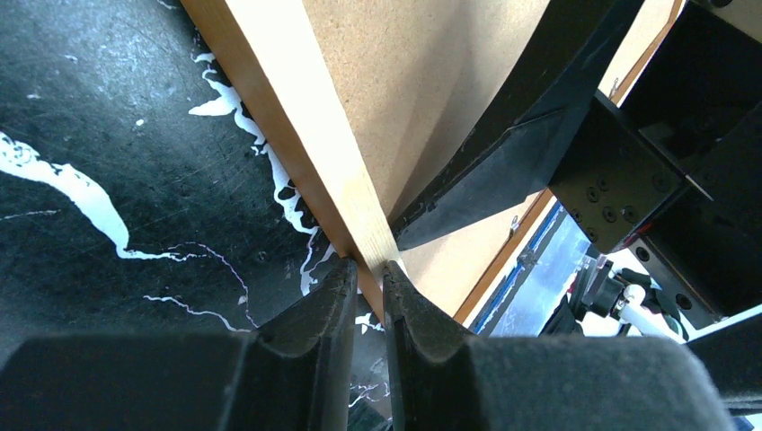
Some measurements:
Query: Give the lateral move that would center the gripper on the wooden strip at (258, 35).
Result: 2.0 centimeters to the left
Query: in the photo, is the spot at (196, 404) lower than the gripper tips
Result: yes
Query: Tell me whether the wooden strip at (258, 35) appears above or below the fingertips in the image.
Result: above
